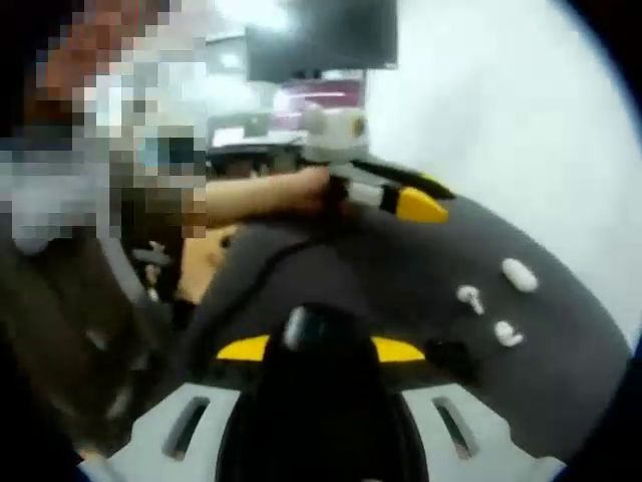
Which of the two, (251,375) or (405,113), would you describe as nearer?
(251,375)

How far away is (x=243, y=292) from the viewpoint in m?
0.160

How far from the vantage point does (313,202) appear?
280mm

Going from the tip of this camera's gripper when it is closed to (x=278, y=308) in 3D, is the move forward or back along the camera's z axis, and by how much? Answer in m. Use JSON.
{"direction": "forward", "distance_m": 0.021}

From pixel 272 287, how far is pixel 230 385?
10.8cm

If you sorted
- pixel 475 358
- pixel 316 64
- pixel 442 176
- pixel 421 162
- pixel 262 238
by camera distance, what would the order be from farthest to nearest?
pixel 421 162 → pixel 442 176 → pixel 316 64 → pixel 262 238 → pixel 475 358

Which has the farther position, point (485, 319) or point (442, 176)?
point (442, 176)

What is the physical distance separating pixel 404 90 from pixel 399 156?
468 mm

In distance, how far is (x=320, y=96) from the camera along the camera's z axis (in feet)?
2.099

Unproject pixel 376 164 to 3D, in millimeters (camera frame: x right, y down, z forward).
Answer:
(69, -97, 244)

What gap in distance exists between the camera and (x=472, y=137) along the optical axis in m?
0.583

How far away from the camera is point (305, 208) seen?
0.288 metres

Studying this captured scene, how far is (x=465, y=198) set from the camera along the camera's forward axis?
2.176 feet

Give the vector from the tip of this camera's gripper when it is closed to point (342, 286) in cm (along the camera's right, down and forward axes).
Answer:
(0.7, -1.8, 5.0)

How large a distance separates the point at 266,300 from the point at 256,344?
0.205 feet

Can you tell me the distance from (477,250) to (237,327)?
13.05 inches

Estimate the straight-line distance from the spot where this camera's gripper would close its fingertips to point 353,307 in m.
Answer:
0.032

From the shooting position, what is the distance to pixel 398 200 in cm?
19.2

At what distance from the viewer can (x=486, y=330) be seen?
127 millimetres

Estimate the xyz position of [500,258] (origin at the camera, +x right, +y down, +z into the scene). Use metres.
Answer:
(0.281, 0.025, 0.245)

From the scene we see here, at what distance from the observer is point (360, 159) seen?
0.833 feet

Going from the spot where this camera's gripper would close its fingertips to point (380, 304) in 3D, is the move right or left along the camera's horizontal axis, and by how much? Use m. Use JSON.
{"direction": "right", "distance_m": 0.036}

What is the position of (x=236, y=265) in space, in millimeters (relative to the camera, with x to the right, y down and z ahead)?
(-82, 22, 193)

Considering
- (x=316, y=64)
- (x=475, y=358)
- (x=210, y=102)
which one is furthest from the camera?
(x=210, y=102)

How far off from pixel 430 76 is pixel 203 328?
128.1cm

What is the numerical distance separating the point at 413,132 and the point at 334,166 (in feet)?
3.706

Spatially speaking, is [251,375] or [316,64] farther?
[316,64]
